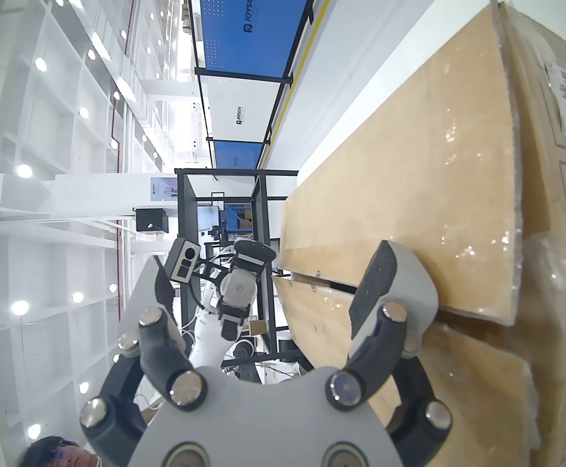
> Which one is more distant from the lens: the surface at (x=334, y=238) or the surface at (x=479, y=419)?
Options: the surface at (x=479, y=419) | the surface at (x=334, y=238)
the surface at (x=334, y=238)
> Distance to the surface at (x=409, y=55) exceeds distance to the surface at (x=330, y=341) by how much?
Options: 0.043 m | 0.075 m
0.075 m
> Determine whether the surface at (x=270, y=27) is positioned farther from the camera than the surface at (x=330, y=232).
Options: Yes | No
Yes
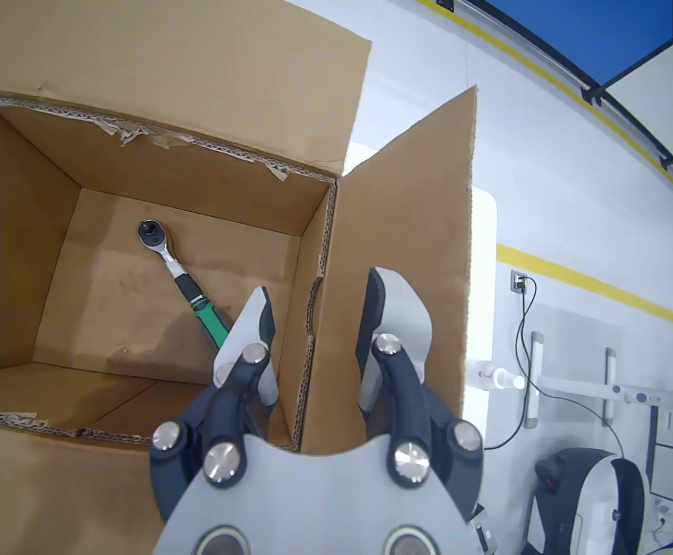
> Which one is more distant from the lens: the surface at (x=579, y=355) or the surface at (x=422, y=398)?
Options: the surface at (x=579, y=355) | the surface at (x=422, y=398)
the surface at (x=579, y=355)
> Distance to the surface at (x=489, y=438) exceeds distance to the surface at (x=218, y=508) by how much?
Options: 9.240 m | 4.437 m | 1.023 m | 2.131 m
1.023 m
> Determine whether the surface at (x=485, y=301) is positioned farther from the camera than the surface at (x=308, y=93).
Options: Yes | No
Yes
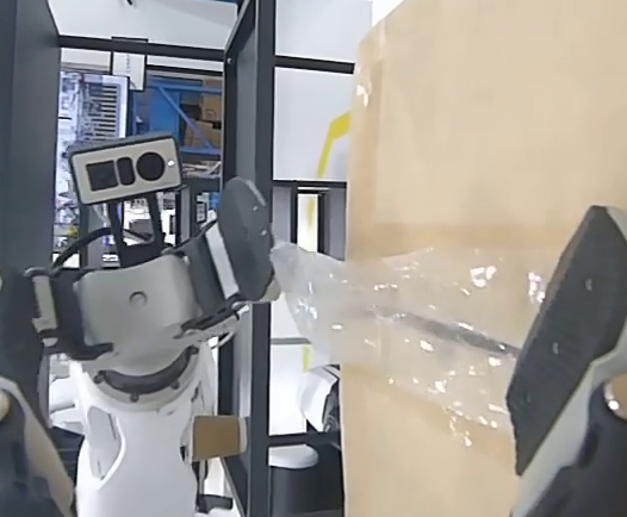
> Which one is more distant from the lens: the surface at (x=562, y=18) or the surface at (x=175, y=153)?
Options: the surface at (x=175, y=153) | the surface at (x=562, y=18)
the surface at (x=175, y=153)
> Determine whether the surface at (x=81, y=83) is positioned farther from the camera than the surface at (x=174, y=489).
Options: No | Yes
Yes
